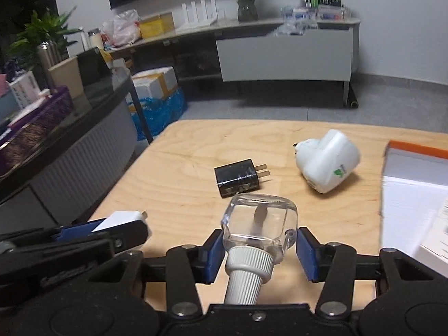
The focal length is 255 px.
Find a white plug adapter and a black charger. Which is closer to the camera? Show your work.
White plug adapter: pixel (326, 166), depth ~ 24.4 cm
Black charger: pixel (240, 176), depth ~ 27.4 cm
Comparison: 24.4 < 27.4
Closer: white plug adapter
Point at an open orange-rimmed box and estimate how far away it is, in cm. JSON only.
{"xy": [427, 194], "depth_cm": 24.1}
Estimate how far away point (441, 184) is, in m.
0.245
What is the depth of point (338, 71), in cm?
101.8
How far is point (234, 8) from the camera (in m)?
1.274
